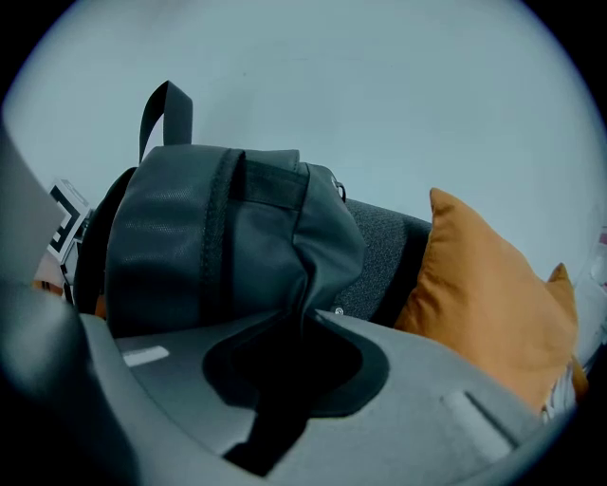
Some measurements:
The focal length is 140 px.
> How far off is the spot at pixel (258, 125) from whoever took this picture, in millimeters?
284 mm
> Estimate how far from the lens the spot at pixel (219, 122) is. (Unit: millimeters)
275 mm
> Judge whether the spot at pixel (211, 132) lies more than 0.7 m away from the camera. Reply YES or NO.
NO
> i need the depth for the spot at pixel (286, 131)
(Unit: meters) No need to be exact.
0.29 m
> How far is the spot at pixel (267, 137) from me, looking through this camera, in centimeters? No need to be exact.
29 cm
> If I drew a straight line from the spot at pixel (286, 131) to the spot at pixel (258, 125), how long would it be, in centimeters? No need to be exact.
7 cm
